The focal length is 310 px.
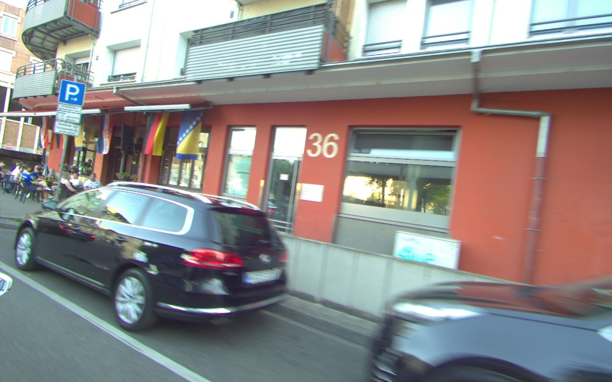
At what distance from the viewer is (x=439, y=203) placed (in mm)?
6436

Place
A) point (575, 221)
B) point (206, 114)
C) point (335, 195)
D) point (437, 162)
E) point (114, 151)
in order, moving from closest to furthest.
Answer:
1. point (575, 221)
2. point (437, 162)
3. point (335, 195)
4. point (206, 114)
5. point (114, 151)

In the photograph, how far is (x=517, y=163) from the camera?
571 centimetres

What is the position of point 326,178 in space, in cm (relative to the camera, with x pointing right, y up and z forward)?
(46, 48, 755)

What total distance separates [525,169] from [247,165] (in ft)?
21.7

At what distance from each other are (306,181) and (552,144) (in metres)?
4.91

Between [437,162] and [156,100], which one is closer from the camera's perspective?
[437,162]

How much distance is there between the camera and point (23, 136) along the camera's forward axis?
31942mm

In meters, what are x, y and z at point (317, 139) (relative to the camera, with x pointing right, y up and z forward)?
(0.26, 1.43, 7.76)

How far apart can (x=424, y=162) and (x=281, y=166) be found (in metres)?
4.22

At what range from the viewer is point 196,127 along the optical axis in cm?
964

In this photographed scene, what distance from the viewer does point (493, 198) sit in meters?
5.86

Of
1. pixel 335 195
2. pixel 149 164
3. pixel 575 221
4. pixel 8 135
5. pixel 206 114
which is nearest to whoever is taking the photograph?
pixel 575 221

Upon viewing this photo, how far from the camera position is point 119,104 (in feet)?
37.1

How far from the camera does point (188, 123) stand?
9779 millimetres

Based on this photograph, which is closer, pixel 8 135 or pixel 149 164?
pixel 149 164

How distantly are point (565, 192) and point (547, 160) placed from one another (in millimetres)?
594

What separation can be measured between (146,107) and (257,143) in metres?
4.45

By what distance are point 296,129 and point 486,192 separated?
461 cm

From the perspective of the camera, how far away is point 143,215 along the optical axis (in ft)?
11.9

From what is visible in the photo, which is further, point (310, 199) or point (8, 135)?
point (8, 135)

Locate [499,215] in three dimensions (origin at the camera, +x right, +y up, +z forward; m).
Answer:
(3.54, -0.27, 5.79)

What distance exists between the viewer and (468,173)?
6.09 metres
